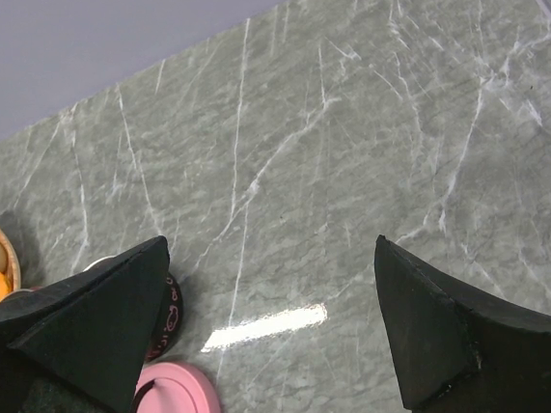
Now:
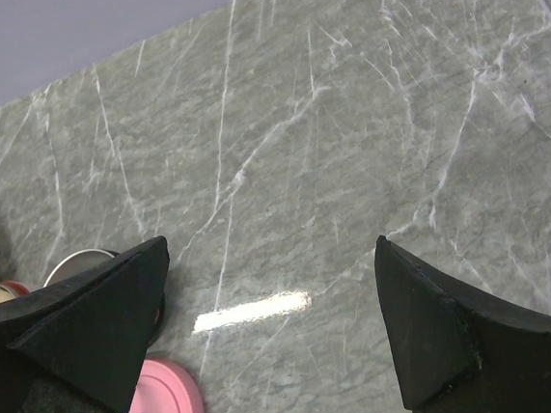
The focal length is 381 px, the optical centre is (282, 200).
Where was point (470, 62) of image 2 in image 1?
[476, 70]
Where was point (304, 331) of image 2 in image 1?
[318, 334]
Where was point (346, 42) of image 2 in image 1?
[356, 56]
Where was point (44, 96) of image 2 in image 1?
[71, 114]
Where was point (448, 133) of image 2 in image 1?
[456, 140]
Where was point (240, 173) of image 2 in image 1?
[255, 182]
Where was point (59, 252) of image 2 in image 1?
[83, 260]
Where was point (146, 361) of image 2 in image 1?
[165, 363]
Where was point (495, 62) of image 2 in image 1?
[501, 70]
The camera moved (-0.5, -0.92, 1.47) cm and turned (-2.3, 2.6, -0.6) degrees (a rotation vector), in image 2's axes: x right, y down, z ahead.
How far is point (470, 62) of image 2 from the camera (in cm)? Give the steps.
In image 1: (476, 70)
Lens distortion: small
Corrected for the turn = (476, 70) rotated by (2.3, -2.6, 0.6) degrees = (459, 58)
Shift in x = 459 - 470 = -11 px
Pixels from centre = 459 - 282 = 177 px
Depth = (focal length × move right - pixels from centre × move ahead) / shift = (381 × (-0.5) - 177 × 1.47) / (-11) = (-190.5 - 260.19) / (-11) = -450.69 / (-11) = 41.0 cm
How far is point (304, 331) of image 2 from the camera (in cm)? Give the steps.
In image 1: (318, 334)
Lens distortion: small
Corrected for the turn = (318, 334) rotated by (2.3, -2.6, 0.6) degrees = (299, 317)
Shift in y = 317 - 331 = -14 px
Pixels from centre = 317 - 200 = 117 px
Depth = (focal length × move down - pixels from centre × move ahead) / shift = (381 × (-0.92) - 117 × 1.47) / (-14) = (-350.52 - 171.99) / (-14) = -522.51 / (-14) = 37.3 cm
